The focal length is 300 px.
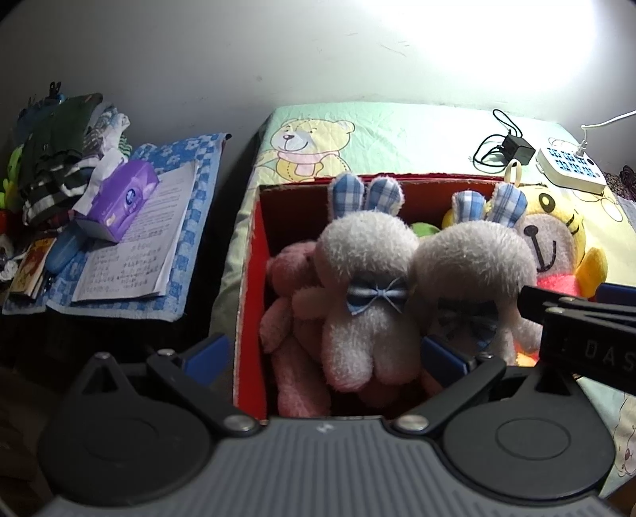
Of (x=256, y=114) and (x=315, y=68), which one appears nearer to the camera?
(x=315, y=68)

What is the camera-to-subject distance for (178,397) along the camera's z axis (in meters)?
0.07

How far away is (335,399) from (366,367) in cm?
4.5

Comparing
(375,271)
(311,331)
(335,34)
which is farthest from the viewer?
(335,34)

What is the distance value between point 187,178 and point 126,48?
37.9 centimetres

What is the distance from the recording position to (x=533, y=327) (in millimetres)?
144

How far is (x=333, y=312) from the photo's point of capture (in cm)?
18.6

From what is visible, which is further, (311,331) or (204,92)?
(204,92)

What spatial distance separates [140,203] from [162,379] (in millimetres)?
486

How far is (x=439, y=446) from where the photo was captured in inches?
1.98

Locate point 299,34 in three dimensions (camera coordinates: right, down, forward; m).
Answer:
(-0.055, -0.447, 0.445)

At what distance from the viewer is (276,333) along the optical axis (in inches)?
8.22

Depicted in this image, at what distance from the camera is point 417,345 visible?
0.579 feet

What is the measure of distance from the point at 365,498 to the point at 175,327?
39.8 centimetres

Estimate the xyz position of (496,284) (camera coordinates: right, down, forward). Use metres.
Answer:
(0.092, 0.011, 0.142)

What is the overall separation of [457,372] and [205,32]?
66.4cm

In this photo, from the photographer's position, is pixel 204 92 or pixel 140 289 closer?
pixel 140 289

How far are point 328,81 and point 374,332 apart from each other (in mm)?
558

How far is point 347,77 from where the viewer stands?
20.82 inches

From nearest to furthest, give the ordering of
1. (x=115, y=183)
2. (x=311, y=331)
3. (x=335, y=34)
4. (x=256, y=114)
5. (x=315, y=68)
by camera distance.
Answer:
(x=311, y=331), (x=115, y=183), (x=335, y=34), (x=315, y=68), (x=256, y=114)

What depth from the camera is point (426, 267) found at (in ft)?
0.55

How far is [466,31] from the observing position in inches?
16.12

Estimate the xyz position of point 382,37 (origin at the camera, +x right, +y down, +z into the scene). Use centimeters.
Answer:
(11.0, -44.6, 44.8)
